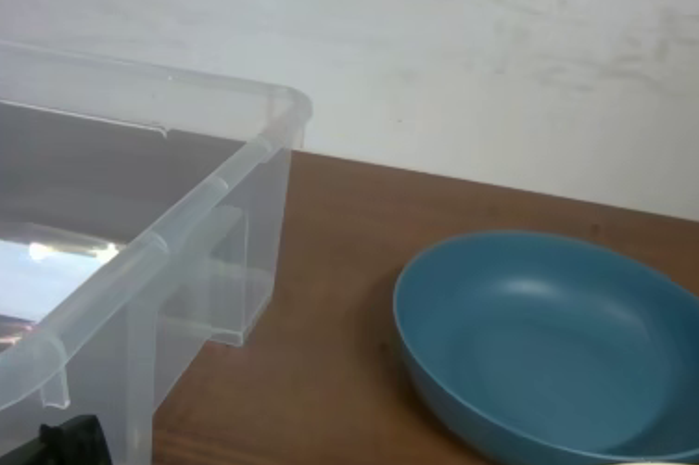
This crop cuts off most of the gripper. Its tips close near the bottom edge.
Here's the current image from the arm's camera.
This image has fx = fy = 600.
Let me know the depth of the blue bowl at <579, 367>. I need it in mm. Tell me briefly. 377 mm.
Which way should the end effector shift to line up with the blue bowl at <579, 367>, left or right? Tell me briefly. Easy: right.
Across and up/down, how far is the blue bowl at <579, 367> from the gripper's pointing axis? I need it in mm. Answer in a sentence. Go 112 mm to the right and 165 mm down.
